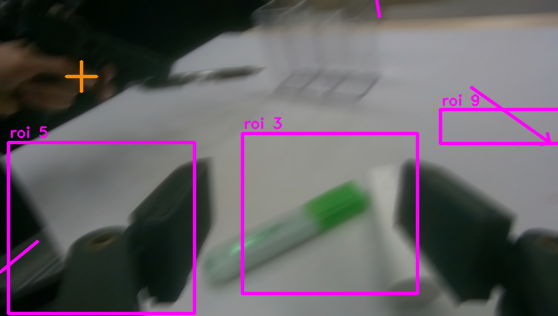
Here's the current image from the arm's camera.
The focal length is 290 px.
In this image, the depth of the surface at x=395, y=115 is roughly 28.4 cm.
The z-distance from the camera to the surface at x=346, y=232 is 19.8 cm.
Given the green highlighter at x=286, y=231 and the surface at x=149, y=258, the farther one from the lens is the green highlighter at x=286, y=231.
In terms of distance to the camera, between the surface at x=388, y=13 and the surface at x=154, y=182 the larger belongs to the surface at x=388, y=13.
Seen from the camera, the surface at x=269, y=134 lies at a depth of 31.5 cm.
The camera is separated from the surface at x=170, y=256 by 6.6 cm.
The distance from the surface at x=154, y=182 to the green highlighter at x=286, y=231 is 17.6 cm.
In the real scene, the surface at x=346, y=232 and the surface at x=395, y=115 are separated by 14.5 cm, point to point.
